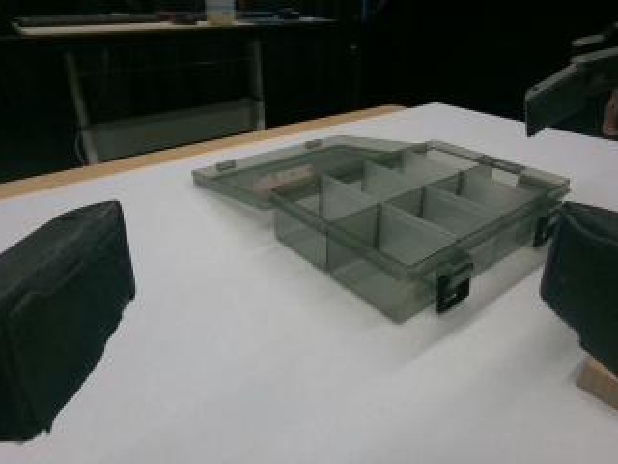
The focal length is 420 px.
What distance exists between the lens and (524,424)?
186mm

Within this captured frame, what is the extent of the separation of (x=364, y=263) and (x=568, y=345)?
0.120 m

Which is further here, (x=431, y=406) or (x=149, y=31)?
(x=149, y=31)

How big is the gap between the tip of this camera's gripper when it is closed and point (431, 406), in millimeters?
124

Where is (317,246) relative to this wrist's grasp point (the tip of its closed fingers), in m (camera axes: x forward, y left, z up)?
(0.175, 0.004, -0.008)

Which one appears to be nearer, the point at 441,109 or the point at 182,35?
the point at 441,109

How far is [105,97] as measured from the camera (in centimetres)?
166.4

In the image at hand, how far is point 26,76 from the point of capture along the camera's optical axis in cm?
141.6

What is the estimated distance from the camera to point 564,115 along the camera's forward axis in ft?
0.764

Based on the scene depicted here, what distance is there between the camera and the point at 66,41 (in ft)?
3.423

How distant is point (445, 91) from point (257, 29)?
581 millimetres

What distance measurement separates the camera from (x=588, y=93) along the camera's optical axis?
8.89 inches

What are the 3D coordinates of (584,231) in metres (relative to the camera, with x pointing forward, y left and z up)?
(0.068, -0.045, 0.000)

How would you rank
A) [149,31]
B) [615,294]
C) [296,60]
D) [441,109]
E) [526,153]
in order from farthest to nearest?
[296,60], [149,31], [441,109], [526,153], [615,294]

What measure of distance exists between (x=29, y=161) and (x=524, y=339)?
1729 mm

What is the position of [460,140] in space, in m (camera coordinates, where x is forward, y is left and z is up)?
(0.584, -0.211, 0.128)

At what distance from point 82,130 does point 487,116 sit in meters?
1.434

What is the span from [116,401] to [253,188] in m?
0.238

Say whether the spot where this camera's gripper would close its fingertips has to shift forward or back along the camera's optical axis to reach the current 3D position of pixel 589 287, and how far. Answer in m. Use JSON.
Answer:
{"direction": "back", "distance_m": 0.043}

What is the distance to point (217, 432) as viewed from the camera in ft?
0.597

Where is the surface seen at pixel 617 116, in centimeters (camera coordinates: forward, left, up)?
(23.3, -17.2, 6.4)

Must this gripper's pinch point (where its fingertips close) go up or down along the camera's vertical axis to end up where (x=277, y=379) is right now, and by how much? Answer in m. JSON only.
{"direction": "down", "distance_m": 0.071}

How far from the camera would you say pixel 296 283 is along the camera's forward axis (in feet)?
0.912

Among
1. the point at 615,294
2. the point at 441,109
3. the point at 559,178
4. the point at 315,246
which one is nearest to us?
the point at 615,294

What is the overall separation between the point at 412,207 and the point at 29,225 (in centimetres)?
30.9

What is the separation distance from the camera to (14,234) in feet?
1.083

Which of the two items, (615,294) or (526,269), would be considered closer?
(615,294)
